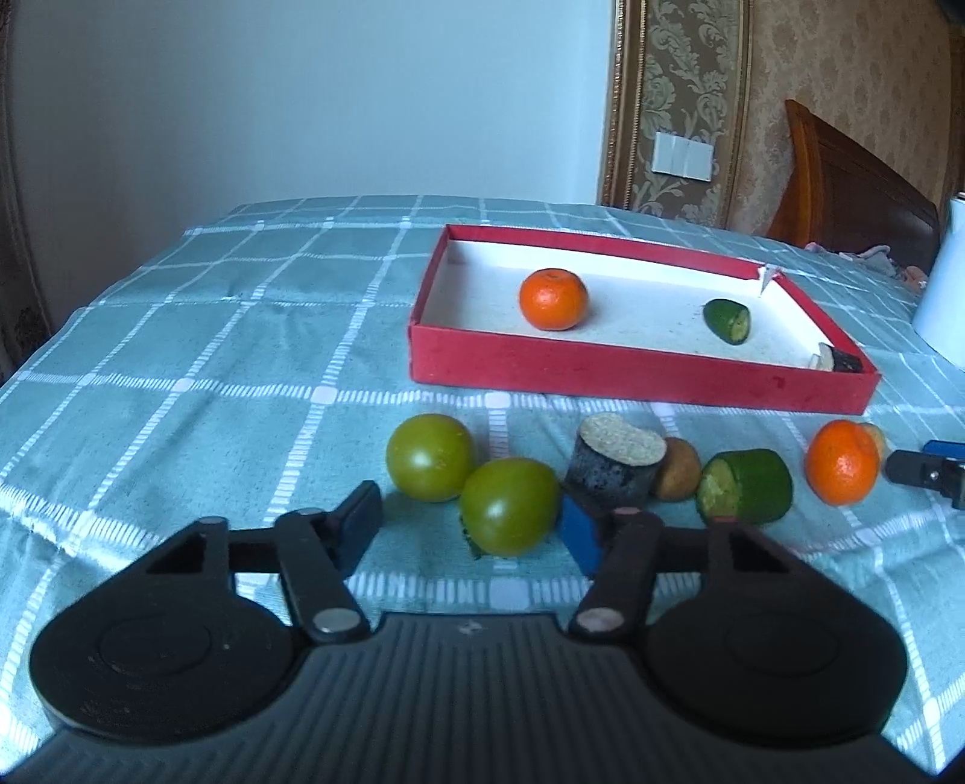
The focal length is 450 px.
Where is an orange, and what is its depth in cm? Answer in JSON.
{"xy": [554, 298], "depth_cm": 26.7}
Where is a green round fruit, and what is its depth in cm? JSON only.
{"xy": [511, 499], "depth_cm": 14.0}
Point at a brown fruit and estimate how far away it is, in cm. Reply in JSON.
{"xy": [678, 477], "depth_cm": 16.5}
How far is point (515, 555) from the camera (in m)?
0.146
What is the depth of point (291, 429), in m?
0.203
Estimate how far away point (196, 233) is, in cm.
47.5
